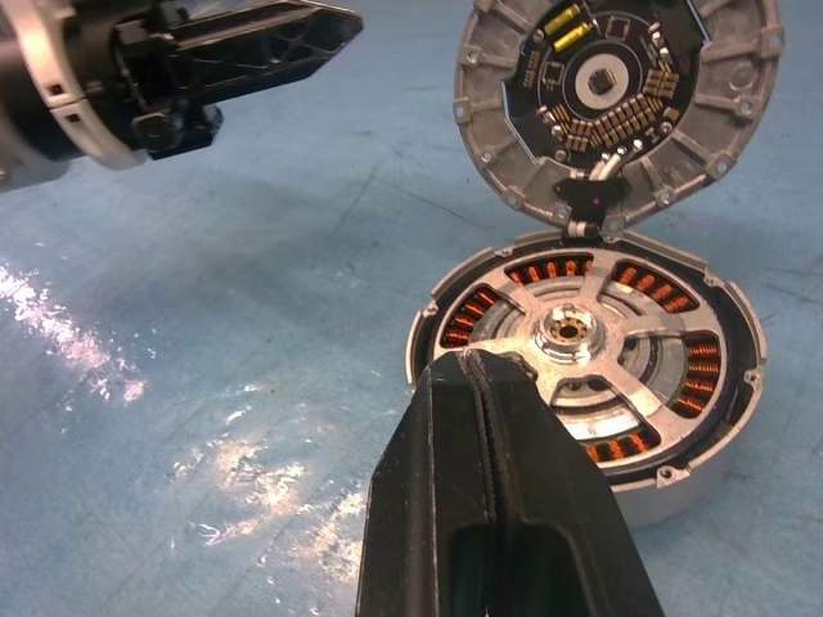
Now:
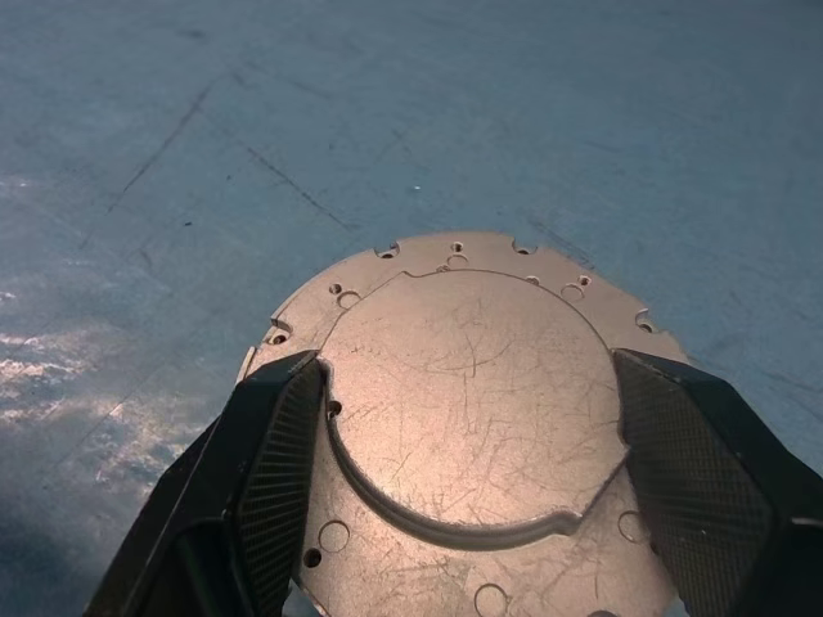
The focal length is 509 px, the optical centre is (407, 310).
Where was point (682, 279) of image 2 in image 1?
[780, 216]
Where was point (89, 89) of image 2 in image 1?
[304, 180]
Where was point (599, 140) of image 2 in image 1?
hidden
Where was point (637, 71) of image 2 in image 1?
hidden
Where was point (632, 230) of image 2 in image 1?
[726, 189]
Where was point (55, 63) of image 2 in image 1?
[283, 171]
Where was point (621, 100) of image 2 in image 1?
hidden
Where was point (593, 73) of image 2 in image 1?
hidden
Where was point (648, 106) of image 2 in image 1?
hidden
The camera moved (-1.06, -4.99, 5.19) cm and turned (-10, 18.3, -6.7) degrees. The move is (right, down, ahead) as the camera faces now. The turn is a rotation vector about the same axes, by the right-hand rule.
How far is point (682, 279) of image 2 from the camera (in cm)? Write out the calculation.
In image 1: (780, 216)
Lens distortion: small
Without the rotation = (780, 216) rotated by (10, -18.3, 6.7) degrees = (592, 174)
Parallax in y = 174 − 279 = -105 px
Pixels from centre = 174 − 310 = -136 px
Depth = (focal length × move down − pixels from centre × move ahead) / parallax = (509 × (-4.99) − (-136) × 5.19) / (-105) = (-2539.91 − (-705.84)) / (-105) = -1834.07 / (-105) = 17.5 cm
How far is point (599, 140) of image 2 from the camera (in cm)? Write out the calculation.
In image 1: hidden, so can't triangulate
Depth by eye ≈ 21.1 cm
